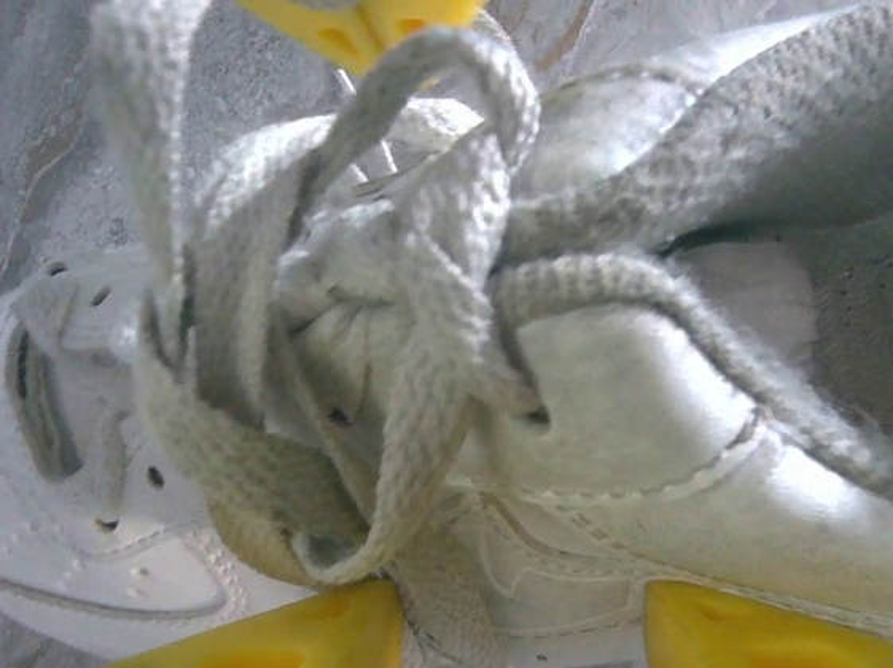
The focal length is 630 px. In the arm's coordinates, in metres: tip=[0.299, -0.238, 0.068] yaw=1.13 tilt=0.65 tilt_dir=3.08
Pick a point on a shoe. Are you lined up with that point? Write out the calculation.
Shoe: at (567, 382)
Spot straight below the gripper: (525, 617)
Gap right in the picture ≈ 0.016 m
Gap up in the picture ≈ 0.027 m
Picture right, in the arm's axes = (cos(yaw), sin(yaw)) = (cos(1.13), sin(1.13)) = (0.427, 0.904)
Picture up, in the arm's axes = (-sin(yaw), cos(yaw)) = (-0.904, 0.427)
Move = gap right × picture right + gap up × picture up = 0.016 × (0.427, 0.904) + 0.027 × (-0.904, 0.427) = (-0.018, 0.026) m
Goal = tip + move = (0.299, -0.238) + (-0.018, 0.026) = (0.281, -0.212) m
Distance to move = √((-0.018)² + 0.026²) = 0.032 m
Lined up (within 0.02 m)? 0.032 ≥ 0.02, so no
